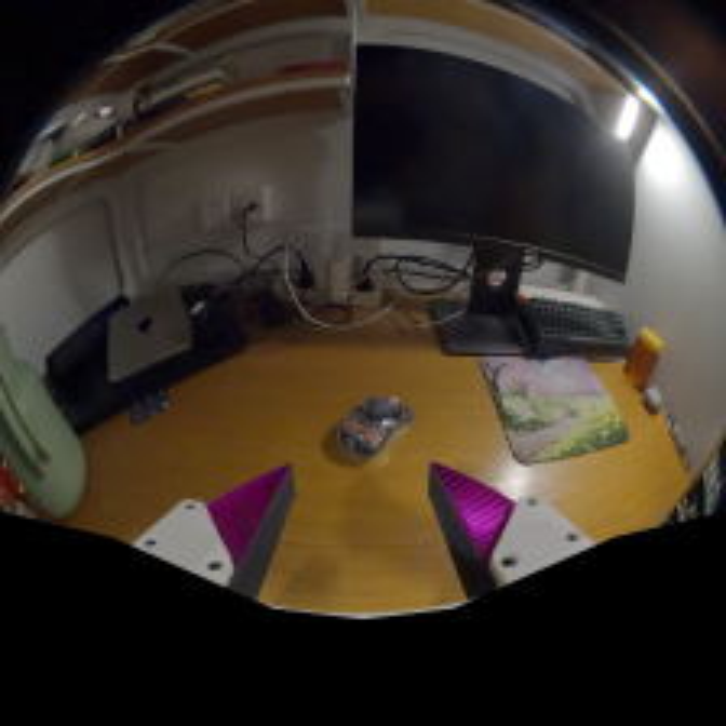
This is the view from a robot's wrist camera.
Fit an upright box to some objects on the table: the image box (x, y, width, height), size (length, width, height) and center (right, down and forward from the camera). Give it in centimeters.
- gray game controller: [337, 395, 75, 62], [8.3, 5.1, 3.4], [1.3, 7.4, 32.0] cm

